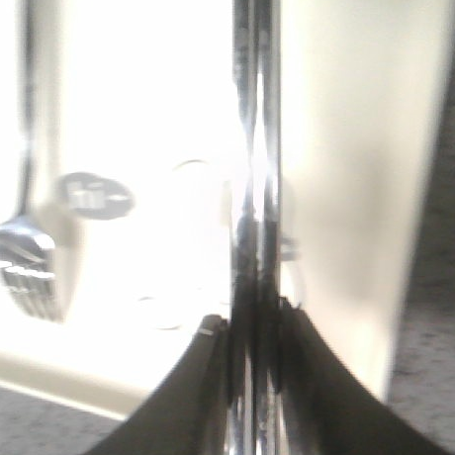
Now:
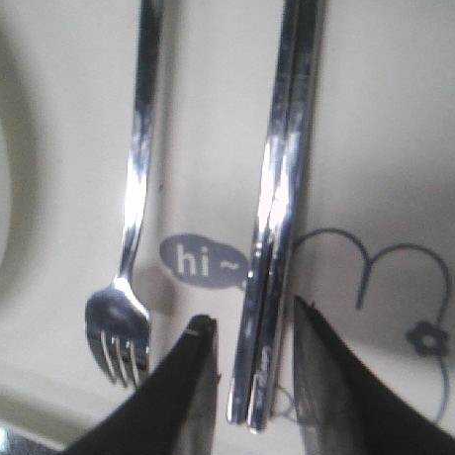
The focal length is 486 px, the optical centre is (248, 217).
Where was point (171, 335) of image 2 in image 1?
[73, 264]
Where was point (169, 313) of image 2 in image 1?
[70, 244]
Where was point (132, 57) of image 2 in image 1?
[17, 21]
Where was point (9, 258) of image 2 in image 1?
out of view
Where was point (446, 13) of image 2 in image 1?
out of view
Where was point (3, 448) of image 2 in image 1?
out of view
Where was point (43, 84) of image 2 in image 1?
out of view
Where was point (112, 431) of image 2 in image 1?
on the gripper
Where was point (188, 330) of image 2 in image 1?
on the gripper
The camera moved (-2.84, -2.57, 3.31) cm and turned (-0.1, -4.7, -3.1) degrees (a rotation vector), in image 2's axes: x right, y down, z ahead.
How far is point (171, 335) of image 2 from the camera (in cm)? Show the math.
Match in image 1: (73, 264)
Lens distortion: small
Corrected for the turn = (73, 264) rotated by (0.1, 4.7, 3.1) degrees = (115, 254)
Disparity in y = 254 - 335 = -81 px
Pixels from centre = 254 - 217 = 37 px
Depth = (focal length * move down - pixels from centre * move ahead) / disparity = (486 * (-2.57) - 37 * 3.31) / (-81) = (-1249.02 - 122.47) / (-81) = -1371.49 / (-81) = 16.9 cm
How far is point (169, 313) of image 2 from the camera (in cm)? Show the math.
Match in image 1: (70, 244)
Lens distortion: small
Corrected for the turn = (70, 244) rotated by (0.1, 4.7, 3.1) degrees = (113, 234)
Disparity in y = 234 - 313 = -79 px
Pixels from centre = 234 - 217 = 17 px
Depth = (focal length * move down - pixels from centre * move ahead) / disparity = (486 * (-2.57) - 17 * 3.31) / (-79) = (-1249.02 - 56.27) / (-79) = -1305.29 / (-79) = 16.5 cm
